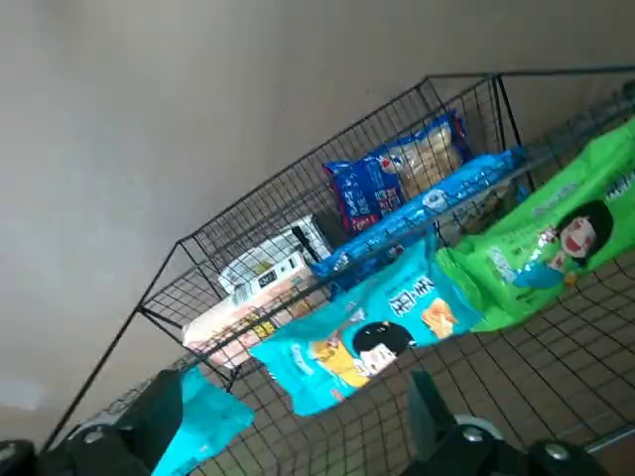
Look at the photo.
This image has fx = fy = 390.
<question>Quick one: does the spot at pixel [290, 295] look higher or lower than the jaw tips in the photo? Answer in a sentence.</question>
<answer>In the photo, the spot at pixel [290, 295] appears higher than the jaw tips.</answer>
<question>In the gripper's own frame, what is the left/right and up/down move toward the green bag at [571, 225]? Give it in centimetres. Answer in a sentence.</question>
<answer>Aligning the claw with the green bag at [571, 225] in the gripper frame takes 12.8 centimetres to the right and 5.8 centimetres up.</answer>
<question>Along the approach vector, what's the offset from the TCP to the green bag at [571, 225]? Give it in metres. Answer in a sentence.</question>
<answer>Depth-wise, along the approach, the green bag at [571, 225] lies in front of the fingers by 0.031 metres.</answer>
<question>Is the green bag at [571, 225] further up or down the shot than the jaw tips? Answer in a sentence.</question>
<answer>The green bag at [571, 225] is further up in the shot.</answer>
